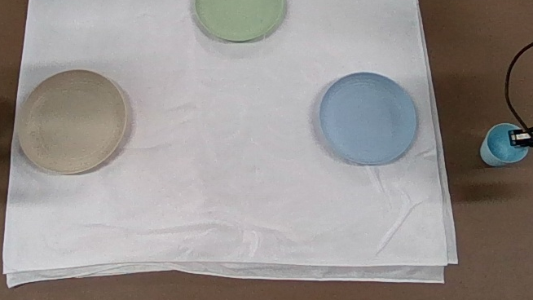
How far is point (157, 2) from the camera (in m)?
1.22
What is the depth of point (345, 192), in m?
1.06
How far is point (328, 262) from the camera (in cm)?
101.0
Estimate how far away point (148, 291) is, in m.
1.01
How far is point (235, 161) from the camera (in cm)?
109.1
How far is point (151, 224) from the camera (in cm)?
103.8
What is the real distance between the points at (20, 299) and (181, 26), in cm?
63.6
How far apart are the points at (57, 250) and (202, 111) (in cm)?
39.0
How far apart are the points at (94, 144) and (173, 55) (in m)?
0.25
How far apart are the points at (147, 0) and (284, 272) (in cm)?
65.8
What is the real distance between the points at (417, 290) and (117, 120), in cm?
67.2
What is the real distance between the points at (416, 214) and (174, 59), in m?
0.59
